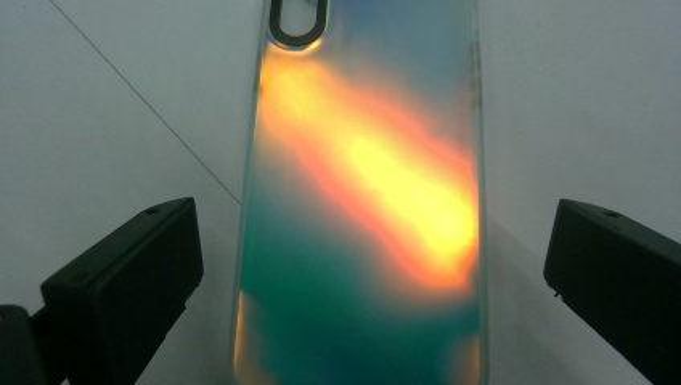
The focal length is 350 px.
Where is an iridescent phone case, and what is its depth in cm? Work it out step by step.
Pixel: (360, 308)
Edges: (246, 192), (479, 192)
Size in pixels = 479 - 246 = 233 px
Physical size ≈ 7.8 cm
Depth = focal length × physical size / size in pixels = 350 × 7.8 / 233 = 11.7 cm
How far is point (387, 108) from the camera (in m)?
0.12
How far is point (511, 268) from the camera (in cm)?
11.1
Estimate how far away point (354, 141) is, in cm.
12.0
